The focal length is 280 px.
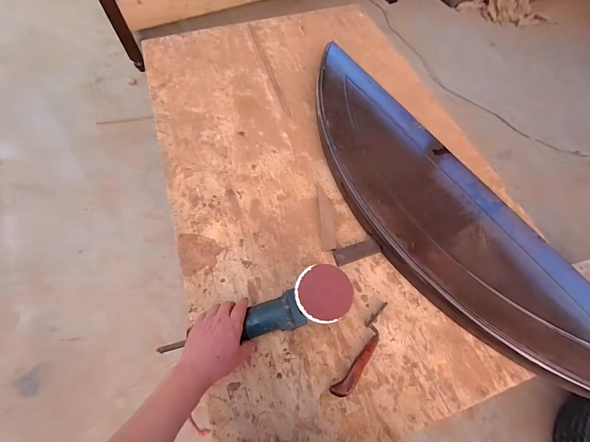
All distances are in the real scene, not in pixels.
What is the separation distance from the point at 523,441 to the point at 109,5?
9.229 ft

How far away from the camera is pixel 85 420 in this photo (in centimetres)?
103.3

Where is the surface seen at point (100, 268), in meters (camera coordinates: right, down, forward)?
(-0.910, 0.224, 1.322)

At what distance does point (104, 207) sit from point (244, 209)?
1.218m

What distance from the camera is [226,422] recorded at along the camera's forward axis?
1.557 ft

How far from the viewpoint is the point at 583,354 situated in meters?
0.483

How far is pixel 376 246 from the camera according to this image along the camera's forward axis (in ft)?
1.969

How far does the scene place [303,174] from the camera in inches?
27.58

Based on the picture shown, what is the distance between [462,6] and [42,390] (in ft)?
11.084

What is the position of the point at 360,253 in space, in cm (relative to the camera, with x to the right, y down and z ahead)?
(13.6, 6.8, 59.0)

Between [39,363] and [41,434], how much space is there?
25.4 centimetres

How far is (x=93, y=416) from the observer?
1.036 metres

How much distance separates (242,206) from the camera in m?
0.655

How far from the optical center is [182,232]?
621 millimetres

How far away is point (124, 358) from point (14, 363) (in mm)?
420

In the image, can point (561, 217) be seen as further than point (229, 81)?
Yes

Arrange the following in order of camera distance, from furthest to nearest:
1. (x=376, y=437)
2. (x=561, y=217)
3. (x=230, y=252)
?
(x=561, y=217), (x=230, y=252), (x=376, y=437)

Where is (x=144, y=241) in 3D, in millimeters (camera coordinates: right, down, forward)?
(-727, 100, 1361)

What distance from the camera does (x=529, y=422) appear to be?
1.081m

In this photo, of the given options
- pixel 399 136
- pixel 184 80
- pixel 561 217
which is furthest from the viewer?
pixel 561 217

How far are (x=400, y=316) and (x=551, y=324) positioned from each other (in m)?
0.256

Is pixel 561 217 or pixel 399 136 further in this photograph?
pixel 561 217
